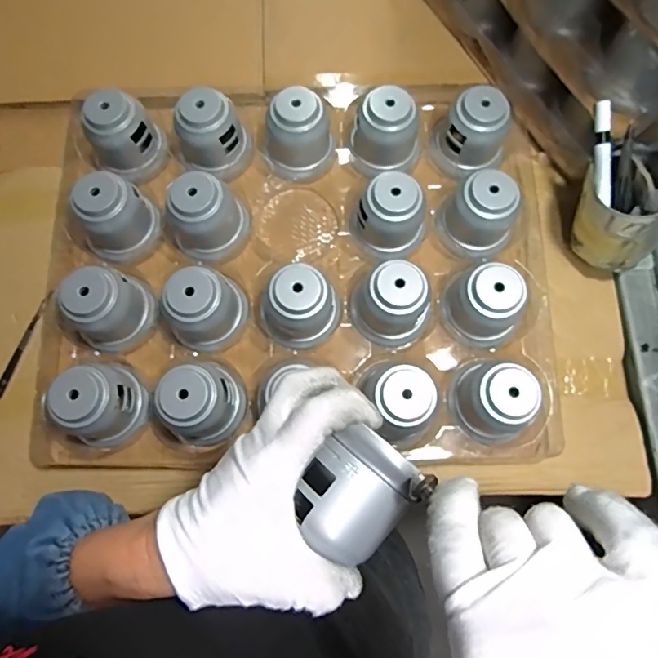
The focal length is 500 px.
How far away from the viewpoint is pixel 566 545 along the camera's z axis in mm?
194

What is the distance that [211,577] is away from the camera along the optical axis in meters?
0.253

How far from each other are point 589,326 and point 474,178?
220 millimetres

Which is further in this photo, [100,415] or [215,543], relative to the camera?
[100,415]

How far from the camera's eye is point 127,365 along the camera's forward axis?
560 millimetres

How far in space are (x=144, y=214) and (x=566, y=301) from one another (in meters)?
0.504

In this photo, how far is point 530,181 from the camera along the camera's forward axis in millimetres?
596

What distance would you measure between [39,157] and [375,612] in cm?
65.7

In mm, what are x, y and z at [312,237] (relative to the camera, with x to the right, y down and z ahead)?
(-20, -112, 610)

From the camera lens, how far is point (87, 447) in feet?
1.806

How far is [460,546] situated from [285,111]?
1.613ft

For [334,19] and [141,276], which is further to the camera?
[334,19]

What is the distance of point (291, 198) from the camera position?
0.621 m

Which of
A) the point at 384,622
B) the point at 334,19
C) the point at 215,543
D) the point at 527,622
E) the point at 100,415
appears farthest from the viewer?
the point at 334,19

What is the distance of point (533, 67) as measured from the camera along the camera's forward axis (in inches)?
24.13

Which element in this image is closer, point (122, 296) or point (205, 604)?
point (205, 604)

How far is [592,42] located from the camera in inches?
21.13

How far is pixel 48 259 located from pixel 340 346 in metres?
0.359

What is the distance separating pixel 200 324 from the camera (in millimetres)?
511

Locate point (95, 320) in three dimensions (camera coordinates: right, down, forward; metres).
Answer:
(-0.238, -0.009, 0.508)

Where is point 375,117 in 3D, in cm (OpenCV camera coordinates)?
(5.3, -23.9, 56.3)

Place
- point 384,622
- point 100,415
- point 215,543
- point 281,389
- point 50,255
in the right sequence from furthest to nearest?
point 50,255 → point 100,415 → point 384,622 → point 281,389 → point 215,543

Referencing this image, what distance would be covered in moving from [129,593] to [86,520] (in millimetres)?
60
